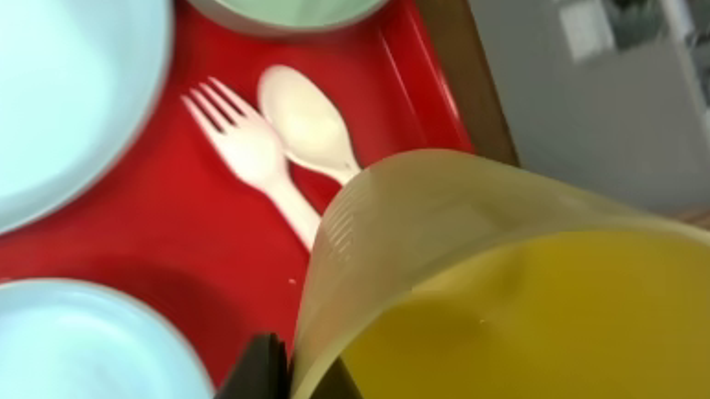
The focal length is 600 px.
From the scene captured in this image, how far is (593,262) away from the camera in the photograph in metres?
0.126

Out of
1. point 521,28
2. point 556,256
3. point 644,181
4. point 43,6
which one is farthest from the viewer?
point 521,28

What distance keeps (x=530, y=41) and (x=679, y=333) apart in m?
0.212

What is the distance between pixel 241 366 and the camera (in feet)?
0.265

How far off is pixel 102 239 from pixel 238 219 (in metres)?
0.058

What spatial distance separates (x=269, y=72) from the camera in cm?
26.1

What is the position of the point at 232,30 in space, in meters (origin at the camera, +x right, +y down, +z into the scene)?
(-0.057, -0.078, 0.266)

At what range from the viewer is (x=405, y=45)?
0.964 feet

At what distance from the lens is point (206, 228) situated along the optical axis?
0.837 feet

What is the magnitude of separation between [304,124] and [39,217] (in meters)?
0.118

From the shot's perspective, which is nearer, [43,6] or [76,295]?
[76,295]

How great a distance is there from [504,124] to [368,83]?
8.2cm

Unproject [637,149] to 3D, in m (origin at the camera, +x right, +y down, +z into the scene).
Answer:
(0.119, -0.022, 0.265)

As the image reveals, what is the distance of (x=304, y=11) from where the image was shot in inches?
10.99

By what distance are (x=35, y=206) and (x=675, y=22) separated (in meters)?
0.257

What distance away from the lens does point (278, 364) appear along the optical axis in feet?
0.271

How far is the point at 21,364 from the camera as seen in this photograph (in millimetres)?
218

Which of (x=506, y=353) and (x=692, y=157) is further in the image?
(x=692, y=157)

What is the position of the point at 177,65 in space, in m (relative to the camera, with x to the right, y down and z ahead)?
(-0.079, -0.060, 0.255)

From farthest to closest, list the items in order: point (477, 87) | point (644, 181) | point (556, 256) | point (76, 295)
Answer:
point (477, 87) → point (644, 181) → point (76, 295) → point (556, 256)

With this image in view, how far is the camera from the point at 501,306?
0.495 feet

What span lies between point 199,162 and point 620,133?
7.25 inches

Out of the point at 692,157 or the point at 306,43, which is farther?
the point at 306,43
